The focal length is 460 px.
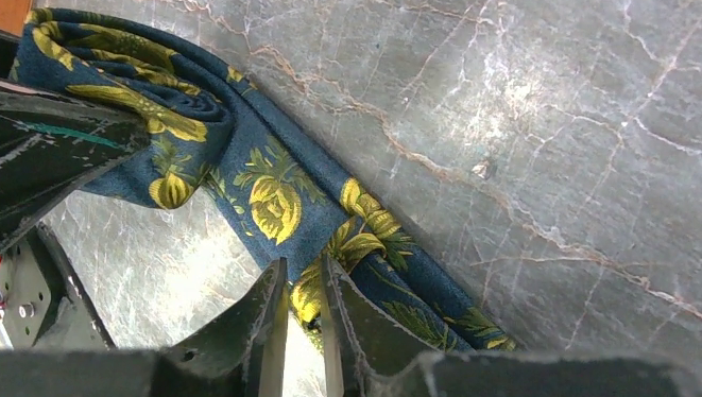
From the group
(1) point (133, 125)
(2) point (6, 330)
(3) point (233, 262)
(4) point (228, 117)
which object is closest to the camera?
(1) point (133, 125)

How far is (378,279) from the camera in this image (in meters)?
0.14

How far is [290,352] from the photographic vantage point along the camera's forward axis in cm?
17.7

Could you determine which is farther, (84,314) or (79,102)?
(84,314)

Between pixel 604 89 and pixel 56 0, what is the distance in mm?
284

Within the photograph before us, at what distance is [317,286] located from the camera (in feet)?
0.50

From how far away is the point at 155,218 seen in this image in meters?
0.22

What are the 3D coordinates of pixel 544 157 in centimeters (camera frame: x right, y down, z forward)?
(5.0, -1.0, 12.4)

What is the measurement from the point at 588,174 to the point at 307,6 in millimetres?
104

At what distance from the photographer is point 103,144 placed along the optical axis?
0.14 meters

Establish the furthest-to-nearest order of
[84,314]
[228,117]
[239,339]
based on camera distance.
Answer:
[84,314]
[228,117]
[239,339]

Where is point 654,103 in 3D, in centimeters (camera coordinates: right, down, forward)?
(6.9, -2.2, 11.2)

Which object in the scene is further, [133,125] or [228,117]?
[228,117]

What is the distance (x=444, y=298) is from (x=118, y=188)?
116mm

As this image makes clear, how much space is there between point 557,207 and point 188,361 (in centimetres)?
9.9

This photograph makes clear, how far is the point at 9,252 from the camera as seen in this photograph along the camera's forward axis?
29.8cm

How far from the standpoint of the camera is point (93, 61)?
0.14 metres

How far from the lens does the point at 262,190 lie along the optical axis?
0.535 feet

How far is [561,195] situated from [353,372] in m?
0.08

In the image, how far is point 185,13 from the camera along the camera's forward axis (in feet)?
0.64

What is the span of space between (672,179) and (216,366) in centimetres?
10.7

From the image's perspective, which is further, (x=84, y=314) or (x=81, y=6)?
(x=84, y=314)

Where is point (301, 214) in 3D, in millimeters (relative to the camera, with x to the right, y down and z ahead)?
(-17, 6, 154)
